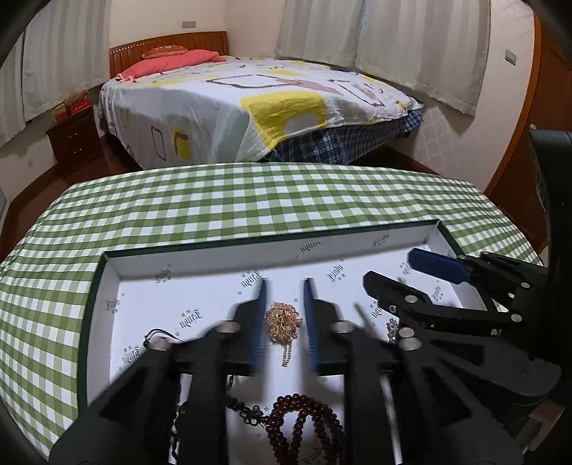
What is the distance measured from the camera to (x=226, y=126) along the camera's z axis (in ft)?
1.105

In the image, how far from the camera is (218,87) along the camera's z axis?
402 millimetres

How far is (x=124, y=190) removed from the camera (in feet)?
0.894

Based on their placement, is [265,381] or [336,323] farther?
[265,381]

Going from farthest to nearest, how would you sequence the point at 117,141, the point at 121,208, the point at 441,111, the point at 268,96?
the point at 117,141 > the point at 441,111 > the point at 268,96 > the point at 121,208

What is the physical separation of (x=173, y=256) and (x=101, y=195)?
251mm

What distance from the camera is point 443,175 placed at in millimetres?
1300

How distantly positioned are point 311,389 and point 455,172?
5.663ft

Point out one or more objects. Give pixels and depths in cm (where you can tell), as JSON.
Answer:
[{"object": "pink pillow", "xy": [168, 66], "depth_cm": 117.6}, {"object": "bed", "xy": [257, 104], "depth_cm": 32.4}, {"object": "gold chain", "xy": [282, 322]}, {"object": "dark nightstand", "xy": [73, 138]}, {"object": "wooden door", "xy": [551, 118]}]

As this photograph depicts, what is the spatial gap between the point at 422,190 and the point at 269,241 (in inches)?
12.79

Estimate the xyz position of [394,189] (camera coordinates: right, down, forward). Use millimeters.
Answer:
(179, -69, 328)

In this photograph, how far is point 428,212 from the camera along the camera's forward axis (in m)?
0.285

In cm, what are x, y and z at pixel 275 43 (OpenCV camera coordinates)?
(-10.5, -177.9, 152.3)

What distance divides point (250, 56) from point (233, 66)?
4.182ft

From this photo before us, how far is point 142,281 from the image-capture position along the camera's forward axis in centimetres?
15.8

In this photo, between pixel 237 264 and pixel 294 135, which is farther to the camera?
pixel 294 135

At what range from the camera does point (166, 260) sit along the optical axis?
0.155 m

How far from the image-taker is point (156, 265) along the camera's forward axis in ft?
0.512
